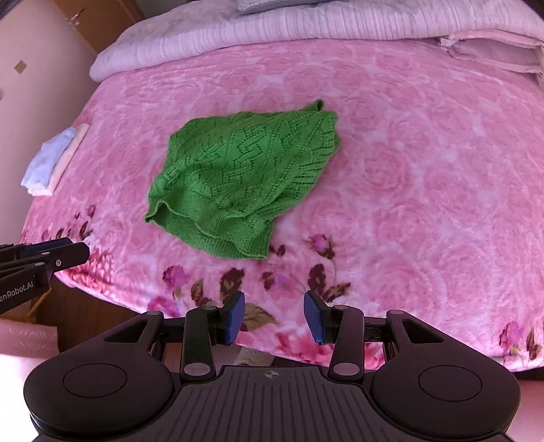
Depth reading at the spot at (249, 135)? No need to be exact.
433 millimeters
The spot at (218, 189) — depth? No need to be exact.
458 millimeters
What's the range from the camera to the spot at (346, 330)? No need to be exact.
79 millimeters
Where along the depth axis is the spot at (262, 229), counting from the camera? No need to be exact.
430 millimeters
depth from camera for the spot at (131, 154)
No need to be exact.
624 millimeters
